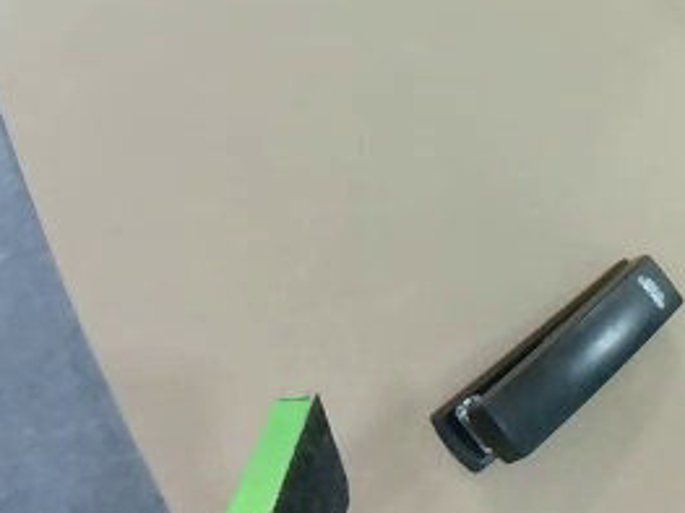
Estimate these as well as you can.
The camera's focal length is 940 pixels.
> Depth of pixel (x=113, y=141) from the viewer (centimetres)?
42.7 cm
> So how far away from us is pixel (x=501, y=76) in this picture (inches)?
17.7 in
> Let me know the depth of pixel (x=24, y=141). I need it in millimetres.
424 mm
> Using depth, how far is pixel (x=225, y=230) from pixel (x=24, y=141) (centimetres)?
10.4 cm
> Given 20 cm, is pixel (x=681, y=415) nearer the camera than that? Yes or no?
no
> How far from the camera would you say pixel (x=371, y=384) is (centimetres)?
41.8 cm
